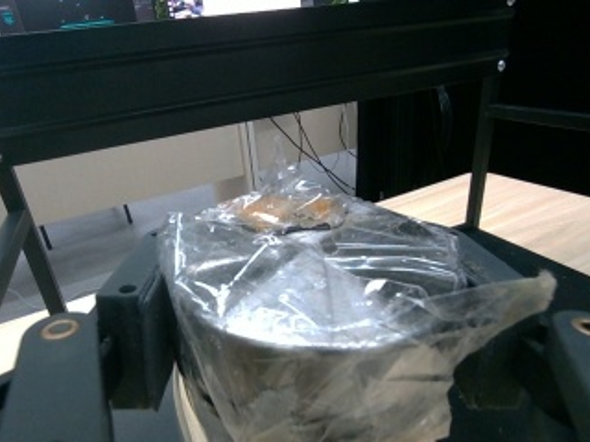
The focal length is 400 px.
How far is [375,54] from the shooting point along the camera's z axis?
0.977 feet

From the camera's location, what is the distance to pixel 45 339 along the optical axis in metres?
0.062

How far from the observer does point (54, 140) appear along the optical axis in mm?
221

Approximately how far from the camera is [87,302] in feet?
1.229

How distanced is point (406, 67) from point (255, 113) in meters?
0.129

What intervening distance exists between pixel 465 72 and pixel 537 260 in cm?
17.5

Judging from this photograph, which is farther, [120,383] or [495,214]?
[495,214]

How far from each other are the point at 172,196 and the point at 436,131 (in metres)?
1.644

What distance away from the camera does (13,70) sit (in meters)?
0.200

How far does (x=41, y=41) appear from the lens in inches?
7.92

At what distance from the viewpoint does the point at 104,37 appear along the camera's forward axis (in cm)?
21.4

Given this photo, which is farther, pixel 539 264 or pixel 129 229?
pixel 129 229

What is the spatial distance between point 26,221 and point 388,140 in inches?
54.08

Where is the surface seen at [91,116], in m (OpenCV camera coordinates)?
(-0.119, -0.061, 0.225)

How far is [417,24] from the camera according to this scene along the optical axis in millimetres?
304

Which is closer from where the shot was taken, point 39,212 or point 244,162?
point 39,212

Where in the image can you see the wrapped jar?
(312,295)

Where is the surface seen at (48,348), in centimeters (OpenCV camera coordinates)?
(-3.9, 2.0, 6.0)
